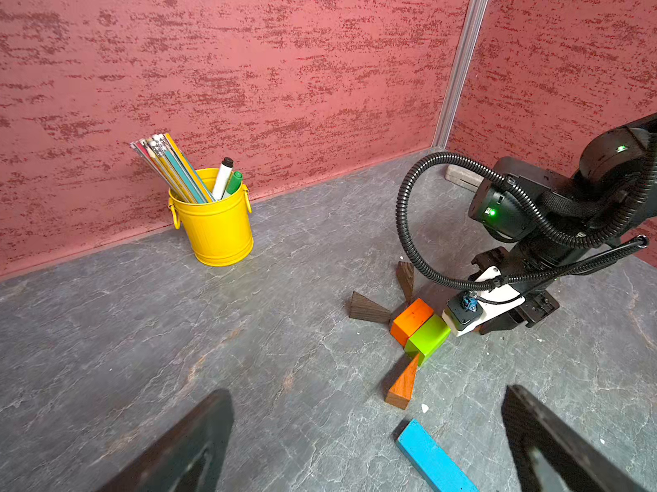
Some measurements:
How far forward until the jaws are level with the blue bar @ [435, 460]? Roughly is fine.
approx. 4 inches
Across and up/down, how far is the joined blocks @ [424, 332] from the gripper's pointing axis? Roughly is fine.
3 inches right, 7 inches down
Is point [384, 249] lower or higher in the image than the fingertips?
higher
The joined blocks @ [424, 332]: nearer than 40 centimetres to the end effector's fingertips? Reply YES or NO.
YES
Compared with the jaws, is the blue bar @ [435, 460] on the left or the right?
right
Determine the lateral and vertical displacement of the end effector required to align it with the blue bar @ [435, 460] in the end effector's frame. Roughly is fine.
3 inches right, 9 inches down
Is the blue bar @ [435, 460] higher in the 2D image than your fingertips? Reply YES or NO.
NO
